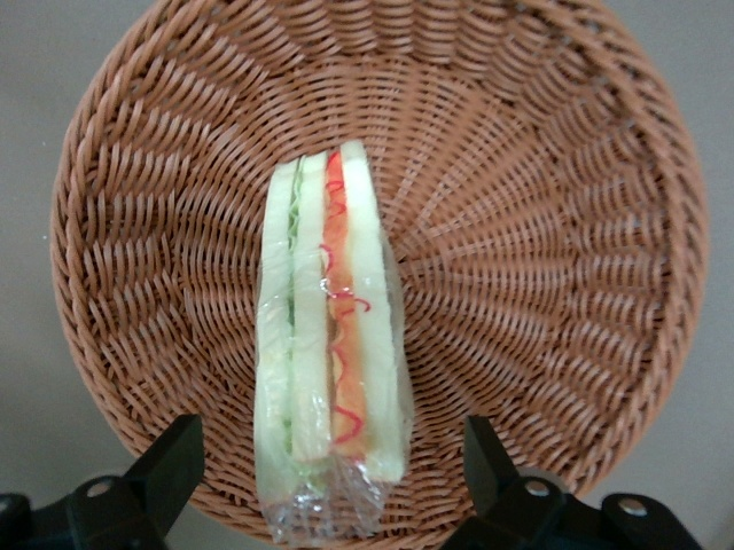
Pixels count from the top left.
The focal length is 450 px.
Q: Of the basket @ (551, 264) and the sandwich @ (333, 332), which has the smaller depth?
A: The sandwich.
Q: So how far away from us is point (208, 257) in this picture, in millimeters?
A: 245 mm.
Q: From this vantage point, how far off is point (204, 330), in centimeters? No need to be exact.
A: 25 cm.
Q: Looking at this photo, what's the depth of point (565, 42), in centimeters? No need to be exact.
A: 18 cm.
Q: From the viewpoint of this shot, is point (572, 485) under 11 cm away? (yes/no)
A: No.
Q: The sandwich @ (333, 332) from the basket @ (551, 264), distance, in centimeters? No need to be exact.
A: 13 cm.
